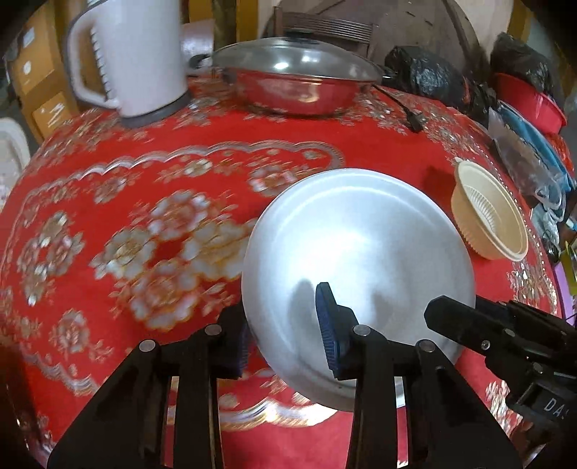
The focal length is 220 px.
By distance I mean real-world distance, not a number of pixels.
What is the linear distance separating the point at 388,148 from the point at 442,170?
0.10m

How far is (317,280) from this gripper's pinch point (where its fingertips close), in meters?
0.02

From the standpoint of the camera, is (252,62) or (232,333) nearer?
(232,333)

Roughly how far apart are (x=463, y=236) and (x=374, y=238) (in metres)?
0.16

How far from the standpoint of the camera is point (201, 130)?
259 mm

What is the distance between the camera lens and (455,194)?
20.5 cm

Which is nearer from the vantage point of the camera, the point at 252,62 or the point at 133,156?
the point at 133,156

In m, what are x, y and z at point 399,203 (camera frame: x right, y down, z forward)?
(0.074, -0.022, 0.131)

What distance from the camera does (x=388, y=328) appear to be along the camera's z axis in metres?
0.12

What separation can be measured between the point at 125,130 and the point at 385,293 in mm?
415

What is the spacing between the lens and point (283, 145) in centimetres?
24.9

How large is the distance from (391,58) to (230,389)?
879mm

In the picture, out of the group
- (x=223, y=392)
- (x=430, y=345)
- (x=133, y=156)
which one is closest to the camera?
(x=430, y=345)

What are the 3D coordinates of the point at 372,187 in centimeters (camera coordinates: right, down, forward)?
(5.4, -3.1, 13.0)

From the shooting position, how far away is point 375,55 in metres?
0.59

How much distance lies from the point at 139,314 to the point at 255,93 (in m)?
0.28

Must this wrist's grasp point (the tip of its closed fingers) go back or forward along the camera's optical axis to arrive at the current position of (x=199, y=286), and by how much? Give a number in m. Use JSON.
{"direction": "forward", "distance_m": 0.028}

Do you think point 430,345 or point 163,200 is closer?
point 430,345

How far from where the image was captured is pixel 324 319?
3.63 inches

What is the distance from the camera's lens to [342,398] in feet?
0.23

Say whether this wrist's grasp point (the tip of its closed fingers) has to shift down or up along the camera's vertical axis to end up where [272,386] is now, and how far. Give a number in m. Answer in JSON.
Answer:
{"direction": "down", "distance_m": 0.067}

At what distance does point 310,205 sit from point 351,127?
235 mm

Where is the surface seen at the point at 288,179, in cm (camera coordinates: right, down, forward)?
(0.3, -5.8, 22.0)

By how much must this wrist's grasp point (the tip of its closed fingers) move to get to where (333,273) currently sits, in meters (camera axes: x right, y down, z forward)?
(0.030, -0.011, 0.008)

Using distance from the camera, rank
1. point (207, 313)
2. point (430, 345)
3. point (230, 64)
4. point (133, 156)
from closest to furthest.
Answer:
point (430, 345), point (207, 313), point (133, 156), point (230, 64)

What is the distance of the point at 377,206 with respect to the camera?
0.13 meters

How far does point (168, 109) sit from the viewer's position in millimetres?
276
